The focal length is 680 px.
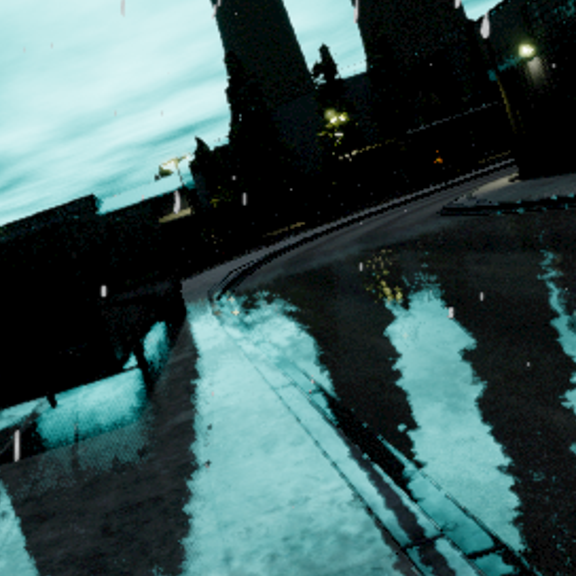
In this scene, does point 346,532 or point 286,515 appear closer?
point 346,532

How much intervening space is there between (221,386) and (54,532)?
4.93 m

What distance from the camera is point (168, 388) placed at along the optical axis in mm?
13002

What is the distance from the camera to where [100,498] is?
7948 millimetres

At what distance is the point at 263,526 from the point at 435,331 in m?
7.02

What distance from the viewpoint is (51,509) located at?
804 centimetres

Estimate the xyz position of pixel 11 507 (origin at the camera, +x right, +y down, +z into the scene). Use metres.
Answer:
(-3.70, 2.96, 8.55)

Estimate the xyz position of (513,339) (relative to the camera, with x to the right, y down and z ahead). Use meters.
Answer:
(3.12, 0.76, 10.65)

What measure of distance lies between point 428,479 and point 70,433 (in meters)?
7.26

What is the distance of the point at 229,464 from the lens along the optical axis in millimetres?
7912

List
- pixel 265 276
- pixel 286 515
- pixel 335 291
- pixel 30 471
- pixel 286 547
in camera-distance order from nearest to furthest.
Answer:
pixel 286 547 → pixel 286 515 → pixel 30 471 → pixel 335 291 → pixel 265 276

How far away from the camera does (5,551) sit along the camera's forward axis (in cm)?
710

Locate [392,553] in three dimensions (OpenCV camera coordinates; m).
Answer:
(0.71, 1.94, 5.19)

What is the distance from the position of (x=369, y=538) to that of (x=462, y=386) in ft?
13.5

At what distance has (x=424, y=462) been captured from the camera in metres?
7.26

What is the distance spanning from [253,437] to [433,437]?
2164 mm

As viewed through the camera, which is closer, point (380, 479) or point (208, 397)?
point (380, 479)

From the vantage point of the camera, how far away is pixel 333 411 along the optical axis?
943 cm

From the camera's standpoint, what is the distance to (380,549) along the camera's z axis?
529cm

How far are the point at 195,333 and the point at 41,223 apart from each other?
8907 millimetres

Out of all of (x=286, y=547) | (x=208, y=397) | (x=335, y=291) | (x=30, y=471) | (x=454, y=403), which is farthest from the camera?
(x=335, y=291)

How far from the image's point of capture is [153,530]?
6651mm

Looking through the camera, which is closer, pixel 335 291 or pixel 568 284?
pixel 568 284
